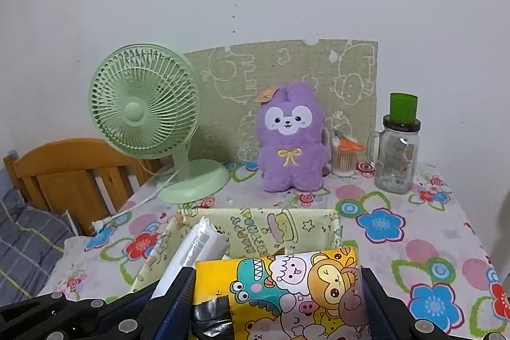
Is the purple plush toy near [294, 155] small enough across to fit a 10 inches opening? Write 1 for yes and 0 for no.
1
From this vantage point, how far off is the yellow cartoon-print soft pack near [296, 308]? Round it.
~4 inches
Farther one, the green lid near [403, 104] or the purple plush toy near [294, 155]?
the purple plush toy
